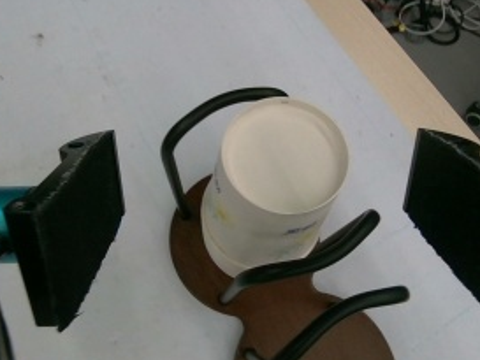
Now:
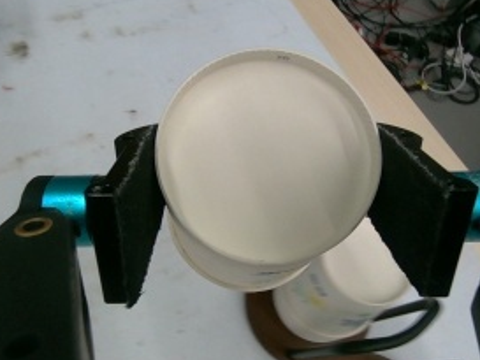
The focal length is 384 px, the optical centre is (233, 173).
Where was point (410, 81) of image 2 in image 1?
[388, 23]
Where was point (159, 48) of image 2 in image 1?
out of view
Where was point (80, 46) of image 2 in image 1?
out of view
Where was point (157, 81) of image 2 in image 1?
[69, 1]
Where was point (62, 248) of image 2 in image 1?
on the gripper
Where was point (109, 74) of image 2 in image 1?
out of view
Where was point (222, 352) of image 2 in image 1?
[144, 301]
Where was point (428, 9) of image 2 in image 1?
out of view
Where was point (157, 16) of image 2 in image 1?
out of view
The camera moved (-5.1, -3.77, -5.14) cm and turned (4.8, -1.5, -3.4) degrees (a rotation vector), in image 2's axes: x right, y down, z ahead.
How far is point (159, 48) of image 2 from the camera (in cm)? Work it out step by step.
Match in image 1: out of view, so can't triangulate
Depth by eye ≈ 44.8 cm
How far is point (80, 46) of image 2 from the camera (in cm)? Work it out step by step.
Match in image 1: out of view, so can't triangulate
Depth by eye ≈ 44.0 cm
